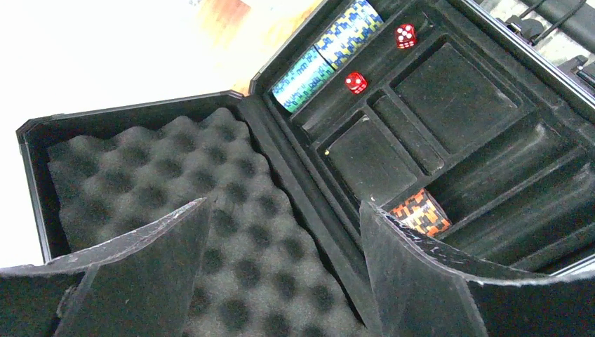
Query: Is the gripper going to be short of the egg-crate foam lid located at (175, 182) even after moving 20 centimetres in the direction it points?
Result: no
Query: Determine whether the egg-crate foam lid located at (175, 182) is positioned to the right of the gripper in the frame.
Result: no
